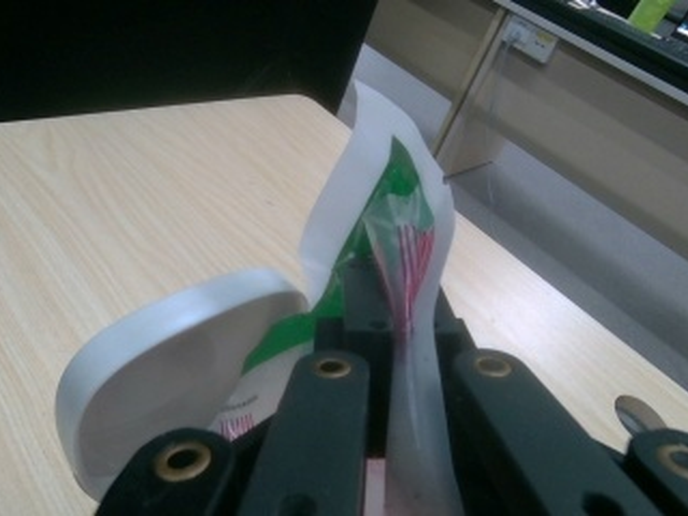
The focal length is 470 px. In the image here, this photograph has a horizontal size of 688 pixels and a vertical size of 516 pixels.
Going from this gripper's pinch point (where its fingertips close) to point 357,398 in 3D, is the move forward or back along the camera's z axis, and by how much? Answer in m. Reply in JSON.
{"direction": "back", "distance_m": 0.050}

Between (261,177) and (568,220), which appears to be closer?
(261,177)

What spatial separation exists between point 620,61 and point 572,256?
961 mm

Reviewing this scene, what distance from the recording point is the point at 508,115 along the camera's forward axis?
1689mm

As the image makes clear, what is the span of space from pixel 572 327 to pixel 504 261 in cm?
9.6

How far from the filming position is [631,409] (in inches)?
15.92

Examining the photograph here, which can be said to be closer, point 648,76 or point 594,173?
point 648,76

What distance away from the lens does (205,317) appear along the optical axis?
112 millimetres

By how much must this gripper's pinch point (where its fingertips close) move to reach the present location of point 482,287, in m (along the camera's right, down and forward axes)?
(0.130, 0.022, 0.354)

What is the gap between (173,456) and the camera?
5.7 centimetres

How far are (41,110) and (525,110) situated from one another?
1458 millimetres

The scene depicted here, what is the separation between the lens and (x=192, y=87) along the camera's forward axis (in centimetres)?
98.0

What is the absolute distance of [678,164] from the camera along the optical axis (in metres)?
1.42

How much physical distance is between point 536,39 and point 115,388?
170.1 cm

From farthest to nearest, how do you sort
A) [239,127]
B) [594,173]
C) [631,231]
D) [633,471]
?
1. [631,231]
2. [594,173]
3. [239,127]
4. [633,471]

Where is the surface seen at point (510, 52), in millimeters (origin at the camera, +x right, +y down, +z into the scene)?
(563, -695, 1580)

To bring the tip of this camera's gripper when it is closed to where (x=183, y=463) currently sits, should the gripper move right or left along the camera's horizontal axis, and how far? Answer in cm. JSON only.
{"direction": "left", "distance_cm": 2.8}

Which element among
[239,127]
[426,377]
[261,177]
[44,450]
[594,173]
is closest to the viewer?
[426,377]

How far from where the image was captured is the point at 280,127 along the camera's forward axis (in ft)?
1.86

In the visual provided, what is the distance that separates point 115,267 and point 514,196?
82.08 inches

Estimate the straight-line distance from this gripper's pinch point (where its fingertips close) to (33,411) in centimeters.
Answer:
24.1

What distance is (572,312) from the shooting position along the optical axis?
0.48 meters

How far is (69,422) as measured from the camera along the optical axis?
103 mm

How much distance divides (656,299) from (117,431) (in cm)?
223.9

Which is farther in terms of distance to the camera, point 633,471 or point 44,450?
point 44,450

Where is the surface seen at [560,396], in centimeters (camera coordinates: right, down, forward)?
(17.9, 11.5, 38.8)

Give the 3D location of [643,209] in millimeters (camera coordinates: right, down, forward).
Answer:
(983, -159, 1533)
